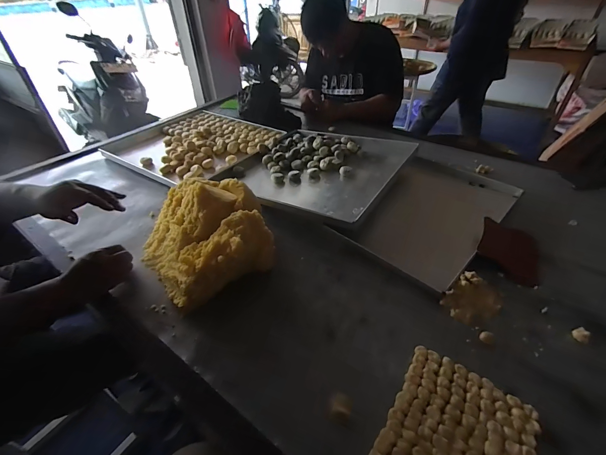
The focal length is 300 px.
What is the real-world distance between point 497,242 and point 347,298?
0.424m

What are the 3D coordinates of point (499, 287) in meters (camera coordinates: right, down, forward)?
(0.405, 0.123, 0.619)

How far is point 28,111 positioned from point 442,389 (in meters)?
2.381

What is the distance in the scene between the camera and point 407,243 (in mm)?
1000

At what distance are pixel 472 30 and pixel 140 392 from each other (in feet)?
7.710

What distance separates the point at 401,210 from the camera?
101.6cm

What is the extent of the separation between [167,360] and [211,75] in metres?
1.796

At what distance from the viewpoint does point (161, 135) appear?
1.165 metres

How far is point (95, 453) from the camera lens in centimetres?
94.9

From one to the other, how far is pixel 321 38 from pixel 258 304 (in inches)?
45.97

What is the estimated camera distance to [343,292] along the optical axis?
62.7 cm

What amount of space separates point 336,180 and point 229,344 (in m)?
0.547

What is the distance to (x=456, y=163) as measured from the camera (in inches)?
40.42

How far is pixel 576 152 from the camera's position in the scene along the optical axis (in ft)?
6.332

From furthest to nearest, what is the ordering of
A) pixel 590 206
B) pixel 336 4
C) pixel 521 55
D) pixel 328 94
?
pixel 521 55 > pixel 328 94 > pixel 336 4 > pixel 590 206

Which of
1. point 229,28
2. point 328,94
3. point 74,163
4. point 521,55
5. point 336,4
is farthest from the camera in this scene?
point 521,55

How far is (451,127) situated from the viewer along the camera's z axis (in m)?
2.070

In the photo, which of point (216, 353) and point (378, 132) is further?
point (378, 132)

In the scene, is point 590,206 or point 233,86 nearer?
point 590,206

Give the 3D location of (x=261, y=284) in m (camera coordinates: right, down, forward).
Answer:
(-0.088, 0.121, 0.639)

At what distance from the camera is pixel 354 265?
27.32 inches

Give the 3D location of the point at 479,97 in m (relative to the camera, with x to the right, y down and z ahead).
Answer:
(1.141, -0.839, 1.938)

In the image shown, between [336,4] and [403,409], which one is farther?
[336,4]
